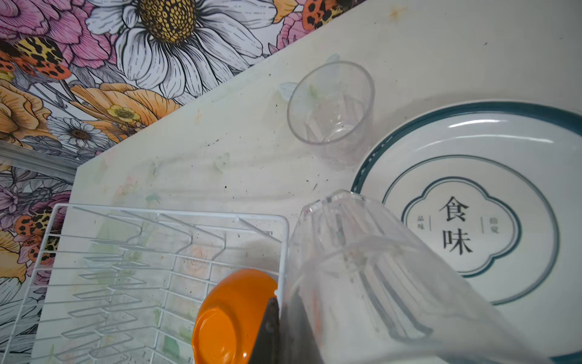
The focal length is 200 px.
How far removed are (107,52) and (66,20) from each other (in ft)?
0.181

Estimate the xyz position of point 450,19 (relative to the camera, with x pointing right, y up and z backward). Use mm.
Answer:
(206, 202, -254)

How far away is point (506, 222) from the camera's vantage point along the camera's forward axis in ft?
0.533

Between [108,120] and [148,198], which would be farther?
[108,120]

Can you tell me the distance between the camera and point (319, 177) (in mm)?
277

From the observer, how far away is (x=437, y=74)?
0.244m

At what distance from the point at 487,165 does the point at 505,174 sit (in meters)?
0.013

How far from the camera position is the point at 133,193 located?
18.36 inches

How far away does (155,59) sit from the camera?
387 millimetres

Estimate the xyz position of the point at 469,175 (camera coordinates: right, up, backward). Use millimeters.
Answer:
(163, 14, -179)

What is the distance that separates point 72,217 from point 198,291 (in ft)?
1.761

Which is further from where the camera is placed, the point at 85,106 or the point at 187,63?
the point at 85,106

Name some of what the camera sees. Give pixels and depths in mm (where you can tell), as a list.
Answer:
- tilted clear cup [362, 267]
- upturned orange bowl [226, 318]: 196 mm
- white wire dish rack [285, 240]
- empty plate prongs [188, 240]: 353 mm
- white dark-rimmed plate [504, 151]: 169 mm

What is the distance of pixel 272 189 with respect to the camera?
1.002ft

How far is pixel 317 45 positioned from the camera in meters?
0.337

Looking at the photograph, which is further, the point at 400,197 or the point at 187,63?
the point at 187,63

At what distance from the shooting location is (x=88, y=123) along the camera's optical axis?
517 mm

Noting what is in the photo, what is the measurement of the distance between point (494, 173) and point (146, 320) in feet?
1.657
